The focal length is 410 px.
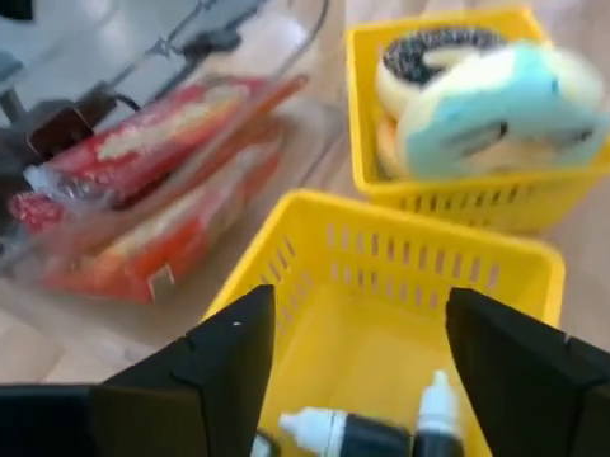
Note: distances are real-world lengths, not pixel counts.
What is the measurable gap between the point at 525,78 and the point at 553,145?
0.032 metres

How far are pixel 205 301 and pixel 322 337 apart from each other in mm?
68

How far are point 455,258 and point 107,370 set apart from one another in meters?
0.174

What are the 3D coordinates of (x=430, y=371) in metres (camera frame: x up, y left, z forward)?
(-0.061, -0.053, 0.172)

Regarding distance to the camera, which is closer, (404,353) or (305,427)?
(305,427)

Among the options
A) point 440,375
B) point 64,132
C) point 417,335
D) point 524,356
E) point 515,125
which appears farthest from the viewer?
point 64,132

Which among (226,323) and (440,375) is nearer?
(226,323)

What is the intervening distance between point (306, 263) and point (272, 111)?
0.385ft

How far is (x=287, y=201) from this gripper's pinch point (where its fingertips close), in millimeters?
78

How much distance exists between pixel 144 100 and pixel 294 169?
178 millimetres

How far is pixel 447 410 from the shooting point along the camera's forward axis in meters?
0.148

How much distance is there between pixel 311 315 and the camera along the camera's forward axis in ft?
0.652

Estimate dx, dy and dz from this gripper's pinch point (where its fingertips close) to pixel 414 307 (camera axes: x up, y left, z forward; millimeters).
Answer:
(-18, -36, 79)

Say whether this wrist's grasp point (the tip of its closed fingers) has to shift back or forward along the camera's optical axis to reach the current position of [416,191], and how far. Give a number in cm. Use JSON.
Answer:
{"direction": "forward", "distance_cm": 6.3}

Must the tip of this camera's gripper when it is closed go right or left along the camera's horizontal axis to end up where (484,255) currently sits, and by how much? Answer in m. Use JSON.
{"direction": "right", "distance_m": 0.055}

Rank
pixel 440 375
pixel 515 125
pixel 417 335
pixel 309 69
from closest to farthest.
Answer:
pixel 515 125 < pixel 440 375 < pixel 417 335 < pixel 309 69

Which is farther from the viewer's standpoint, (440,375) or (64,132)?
(64,132)

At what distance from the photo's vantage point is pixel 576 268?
190mm

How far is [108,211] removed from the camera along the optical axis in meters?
0.204

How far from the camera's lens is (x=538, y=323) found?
0.079 metres

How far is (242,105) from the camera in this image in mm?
260

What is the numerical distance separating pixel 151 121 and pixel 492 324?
0.241 m

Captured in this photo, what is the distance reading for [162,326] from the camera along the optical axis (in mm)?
214

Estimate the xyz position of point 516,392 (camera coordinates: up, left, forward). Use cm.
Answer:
(-3.0, -3.8, 7.2)

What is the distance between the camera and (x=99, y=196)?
20.7 centimetres

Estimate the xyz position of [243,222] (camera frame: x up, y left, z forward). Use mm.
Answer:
(3, 37, 248)

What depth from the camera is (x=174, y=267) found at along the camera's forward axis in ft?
0.594
